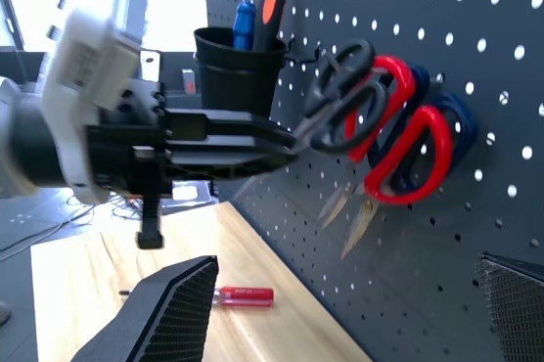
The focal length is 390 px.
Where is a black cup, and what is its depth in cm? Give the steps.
Location: (238, 79)
Opposite edges: (199, 65), (277, 77)
Span in the image = √((277 − 199)² + (77 − 65)²) = 79 px
Real span ≈ 6.8 cm
Distance from the camera = focal length × real span ÷ span in the image = 390 × 6.8 ÷ 79 = 33.6 cm
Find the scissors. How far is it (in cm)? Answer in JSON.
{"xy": [398, 70], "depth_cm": 22.4}
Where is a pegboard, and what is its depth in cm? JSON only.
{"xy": [524, 60], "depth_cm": 19.1}
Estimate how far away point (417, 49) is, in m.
0.24
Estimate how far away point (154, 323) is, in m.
0.07
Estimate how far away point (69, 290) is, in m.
0.47
